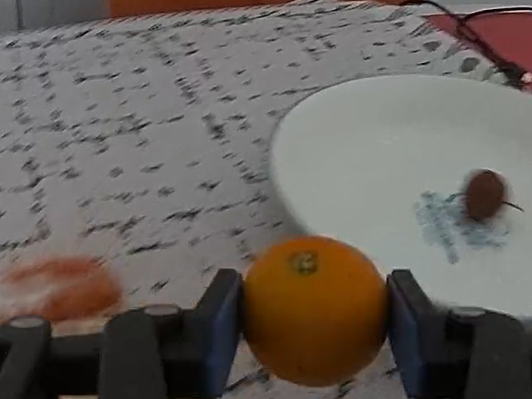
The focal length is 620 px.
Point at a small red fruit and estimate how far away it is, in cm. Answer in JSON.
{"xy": [485, 196], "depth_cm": 30.0}
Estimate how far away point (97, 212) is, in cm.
28.5
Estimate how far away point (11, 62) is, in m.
0.426
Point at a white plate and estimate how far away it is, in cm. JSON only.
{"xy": [382, 130], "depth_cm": 35.0}
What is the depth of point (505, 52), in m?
0.561
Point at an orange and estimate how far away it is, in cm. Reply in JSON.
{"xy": [314, 308], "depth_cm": 12.4}
